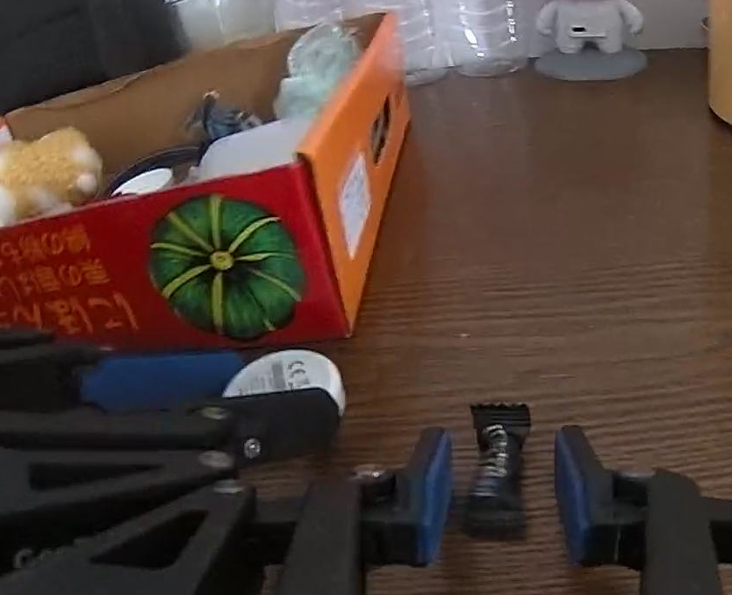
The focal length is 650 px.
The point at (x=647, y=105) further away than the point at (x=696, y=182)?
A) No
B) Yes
B
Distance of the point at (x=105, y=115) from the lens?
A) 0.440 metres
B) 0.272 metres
A
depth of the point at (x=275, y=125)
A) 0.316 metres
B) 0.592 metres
A
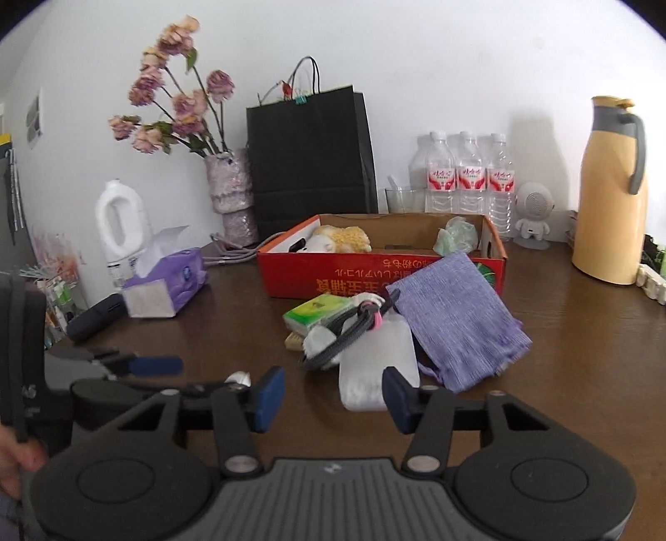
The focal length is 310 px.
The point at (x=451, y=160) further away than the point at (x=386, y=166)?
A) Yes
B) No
B
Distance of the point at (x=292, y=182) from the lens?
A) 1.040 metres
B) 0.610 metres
B
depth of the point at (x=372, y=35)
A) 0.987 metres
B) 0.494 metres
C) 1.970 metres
B
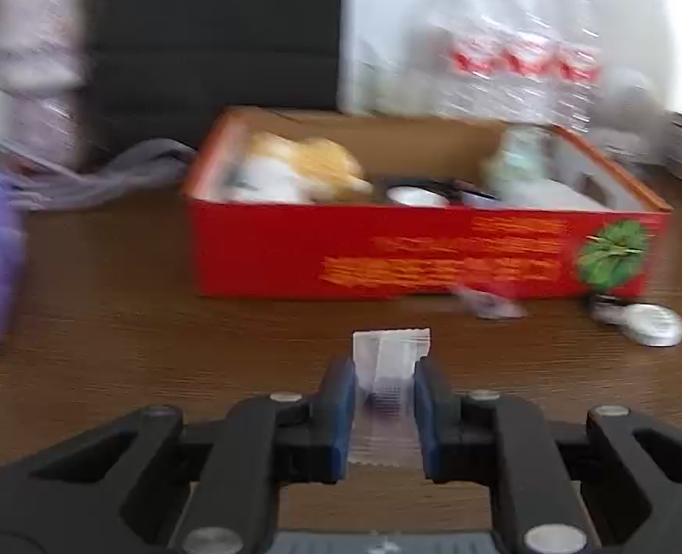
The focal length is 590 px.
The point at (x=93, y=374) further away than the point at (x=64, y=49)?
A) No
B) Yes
A
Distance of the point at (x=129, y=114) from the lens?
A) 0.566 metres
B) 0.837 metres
A
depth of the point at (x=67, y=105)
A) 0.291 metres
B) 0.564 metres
B
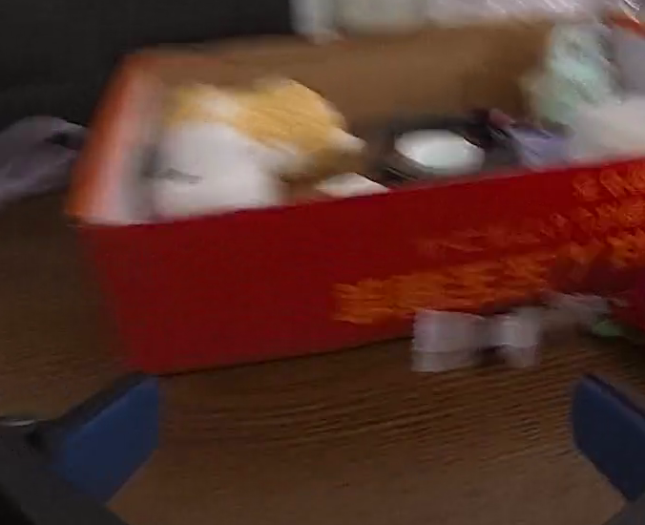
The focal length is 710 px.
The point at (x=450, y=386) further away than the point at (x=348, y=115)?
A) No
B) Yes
A
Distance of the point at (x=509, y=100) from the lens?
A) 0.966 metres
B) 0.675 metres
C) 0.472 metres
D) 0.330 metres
C
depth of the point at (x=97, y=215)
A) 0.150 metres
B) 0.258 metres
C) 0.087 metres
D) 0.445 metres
B
